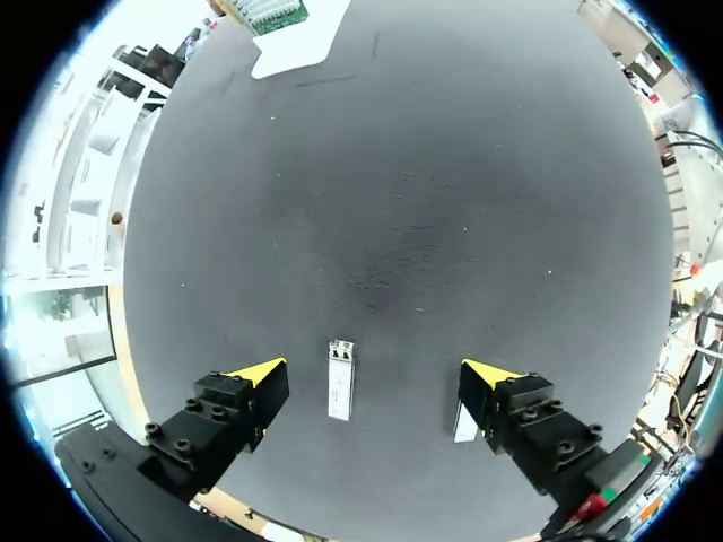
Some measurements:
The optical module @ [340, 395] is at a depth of 5.5 inches.
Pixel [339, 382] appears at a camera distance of 5.4 inches.
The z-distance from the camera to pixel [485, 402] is 3.2 inches.
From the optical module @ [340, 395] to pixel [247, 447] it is 3.4 inches.
